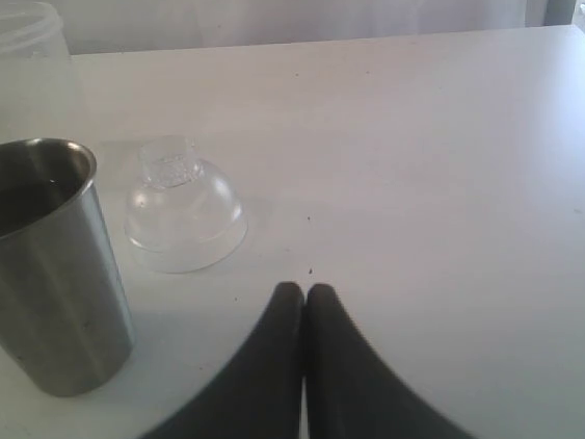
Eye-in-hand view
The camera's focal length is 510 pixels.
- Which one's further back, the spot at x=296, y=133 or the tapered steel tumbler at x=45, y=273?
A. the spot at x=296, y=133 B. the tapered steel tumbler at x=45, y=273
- A
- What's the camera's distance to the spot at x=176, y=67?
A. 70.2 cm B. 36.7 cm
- A
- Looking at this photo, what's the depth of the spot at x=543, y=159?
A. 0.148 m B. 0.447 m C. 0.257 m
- B
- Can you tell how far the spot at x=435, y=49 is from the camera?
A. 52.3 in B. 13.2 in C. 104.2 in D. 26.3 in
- D
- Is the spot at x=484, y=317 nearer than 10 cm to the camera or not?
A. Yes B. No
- B
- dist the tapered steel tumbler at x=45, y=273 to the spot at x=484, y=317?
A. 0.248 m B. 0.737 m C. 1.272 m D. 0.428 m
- A
